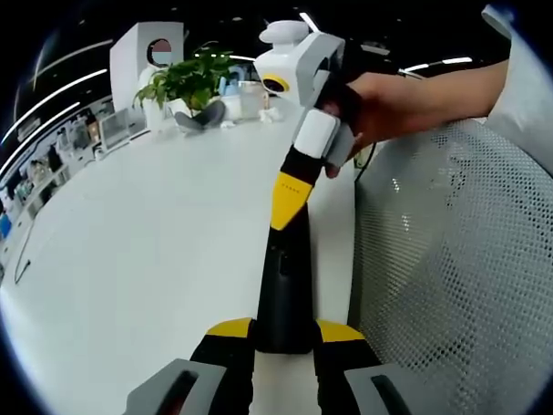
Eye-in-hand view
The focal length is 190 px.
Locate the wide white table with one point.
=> (149,234)
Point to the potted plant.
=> (186,80)
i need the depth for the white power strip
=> This image doesn't seem to have a white power strip in it.
